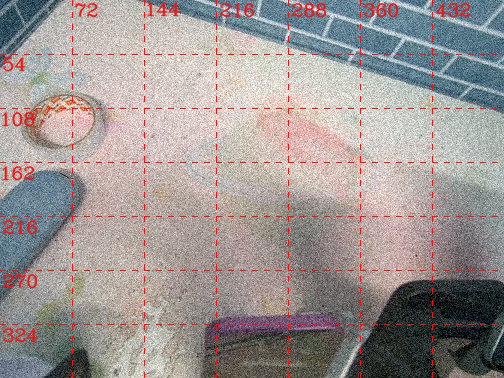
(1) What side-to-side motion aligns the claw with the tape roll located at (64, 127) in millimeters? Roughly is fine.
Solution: 212 mm left
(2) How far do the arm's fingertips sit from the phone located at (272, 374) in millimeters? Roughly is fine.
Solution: 77 mm
